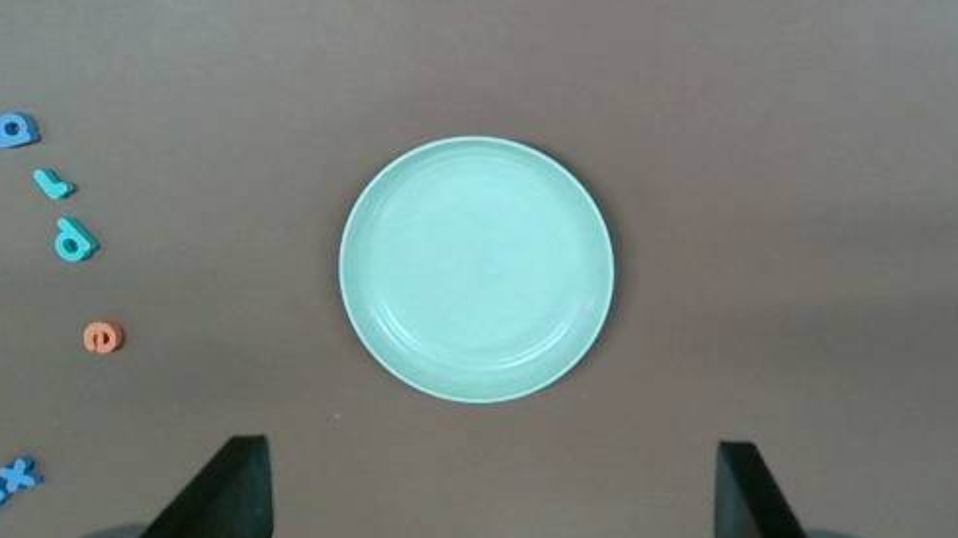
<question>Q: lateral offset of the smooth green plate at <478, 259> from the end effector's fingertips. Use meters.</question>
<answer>left 0.039 m</answer>
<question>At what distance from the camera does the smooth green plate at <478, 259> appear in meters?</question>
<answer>roughly 0.564 m</answer>
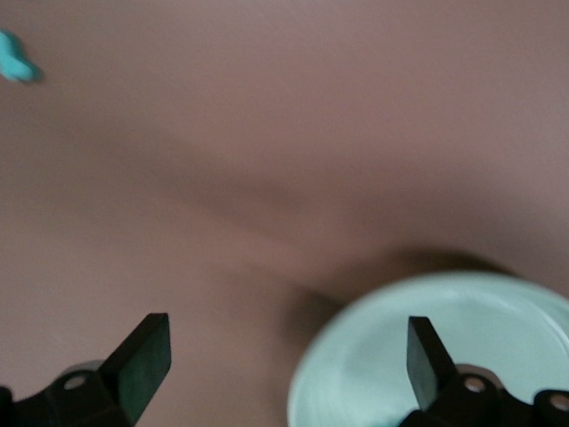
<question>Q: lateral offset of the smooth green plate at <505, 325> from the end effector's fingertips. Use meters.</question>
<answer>right 0.122 m</answer>
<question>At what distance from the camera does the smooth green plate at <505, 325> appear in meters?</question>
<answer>roughly 0.237 m</answer>
